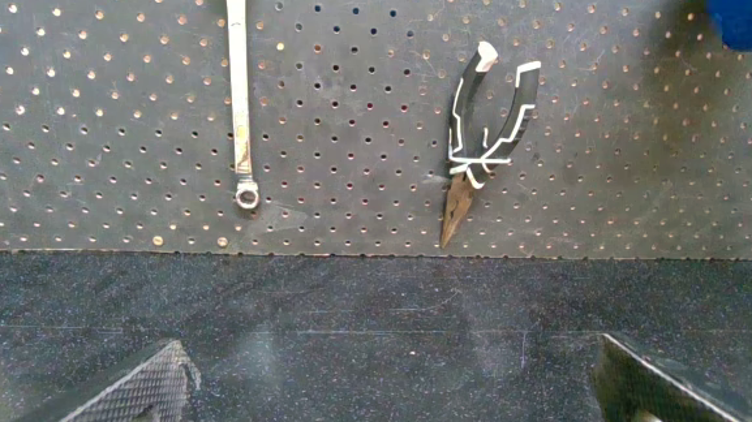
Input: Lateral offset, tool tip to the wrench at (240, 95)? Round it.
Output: Roughly 11 cm left for the wrench at (240, 95).
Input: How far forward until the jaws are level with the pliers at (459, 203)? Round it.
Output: 25 cm from the fingertips.
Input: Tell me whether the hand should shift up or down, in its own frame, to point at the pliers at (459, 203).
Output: For pointing at the pliers at (459, 203), the required vertical shift in gripper coordinates is down.
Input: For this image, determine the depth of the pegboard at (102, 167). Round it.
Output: 32 cm from the camera.
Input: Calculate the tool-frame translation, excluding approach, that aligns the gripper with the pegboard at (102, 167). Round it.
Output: It's 23 cm left and 4 cm down in the gripper's frame.
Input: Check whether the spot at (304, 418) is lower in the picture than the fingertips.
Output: Yes.
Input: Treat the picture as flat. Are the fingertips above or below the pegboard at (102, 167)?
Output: The fingertips appear below the pegboard at (102, 167) in the picture.
